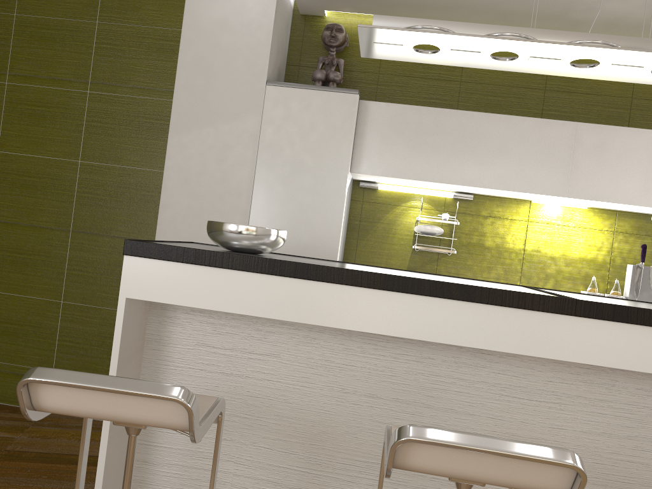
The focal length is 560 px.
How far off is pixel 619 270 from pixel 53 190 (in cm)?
346

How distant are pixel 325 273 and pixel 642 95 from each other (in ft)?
8.98

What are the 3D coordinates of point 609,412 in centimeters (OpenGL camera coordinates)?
(97, -58, -194)

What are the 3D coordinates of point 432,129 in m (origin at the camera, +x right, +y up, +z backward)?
(0.61, 0.67, -3.27)

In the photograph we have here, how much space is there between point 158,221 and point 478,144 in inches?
75.0

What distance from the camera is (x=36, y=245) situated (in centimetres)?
336

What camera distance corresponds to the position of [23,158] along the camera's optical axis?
11.1ft

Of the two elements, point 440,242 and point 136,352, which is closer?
point 136,352

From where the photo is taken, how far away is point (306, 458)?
6.70 ft

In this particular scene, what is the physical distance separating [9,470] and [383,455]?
1936mm

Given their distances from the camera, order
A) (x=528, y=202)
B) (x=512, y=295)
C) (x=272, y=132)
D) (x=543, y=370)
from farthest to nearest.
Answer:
(x=528, y=202) > (x=272, y=132) > (x=543, y=370) > (x=512, y=295)

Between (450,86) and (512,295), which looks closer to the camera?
(512,295)

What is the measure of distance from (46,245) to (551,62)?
2877mm

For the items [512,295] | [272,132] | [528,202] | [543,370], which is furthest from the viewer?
[528,202]

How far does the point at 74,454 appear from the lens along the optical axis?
2.81 meters

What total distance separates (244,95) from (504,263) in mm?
1889

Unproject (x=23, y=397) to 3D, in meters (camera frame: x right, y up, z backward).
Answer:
(-0.68, -0.34, -1.26)

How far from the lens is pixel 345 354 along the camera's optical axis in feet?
6.67

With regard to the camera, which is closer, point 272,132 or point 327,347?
point 327,347

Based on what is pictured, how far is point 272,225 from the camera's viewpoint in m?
3.23

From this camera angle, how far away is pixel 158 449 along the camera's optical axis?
6.89 feet

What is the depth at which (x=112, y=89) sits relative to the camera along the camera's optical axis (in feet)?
10.9

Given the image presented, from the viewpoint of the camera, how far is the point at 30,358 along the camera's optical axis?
132 inches
